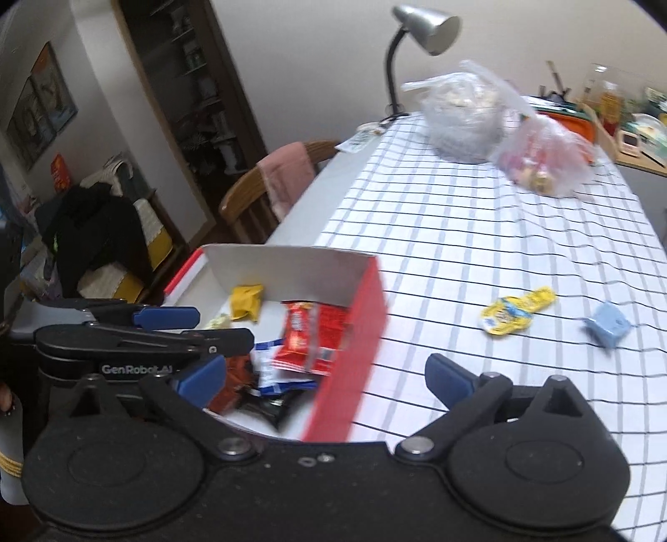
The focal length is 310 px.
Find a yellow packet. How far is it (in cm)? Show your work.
Location: (246, 300)
Endpoints: (243, 319), (246, 285)
Span in pixels = √((246 − 243)² + (319 − 285)²) = 34 px
Actual span ≈ 5.2 cm
Distance from the camera = focal length × actual span / span in pixels = 310 × 5.2 / 34 = 47.4 cm
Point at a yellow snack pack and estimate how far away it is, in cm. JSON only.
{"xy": [517, 311], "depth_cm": 34.2}
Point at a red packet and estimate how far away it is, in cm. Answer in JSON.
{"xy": [308, 338], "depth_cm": 33.9}
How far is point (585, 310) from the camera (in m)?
0.311
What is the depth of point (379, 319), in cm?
36.3
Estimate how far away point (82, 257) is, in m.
1.256
